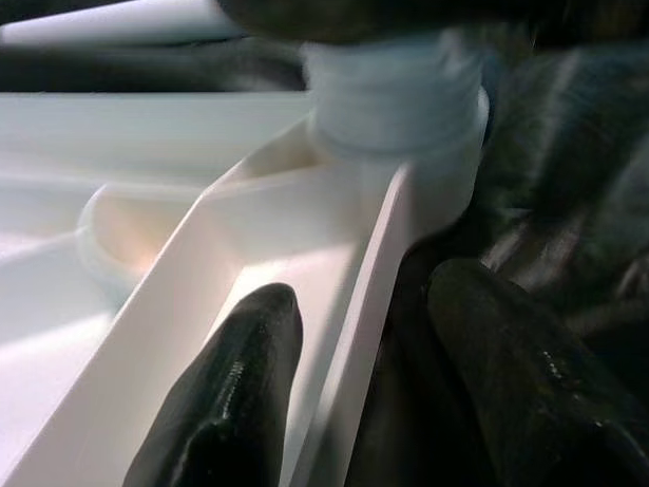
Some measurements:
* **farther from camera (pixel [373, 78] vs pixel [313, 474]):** Pixel [373, 78]
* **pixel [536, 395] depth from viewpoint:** 61 mm
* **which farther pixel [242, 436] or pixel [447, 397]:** Pixel [447, 397]
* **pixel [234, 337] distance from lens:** 73 mm
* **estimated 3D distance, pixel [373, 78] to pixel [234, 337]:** 72 mm
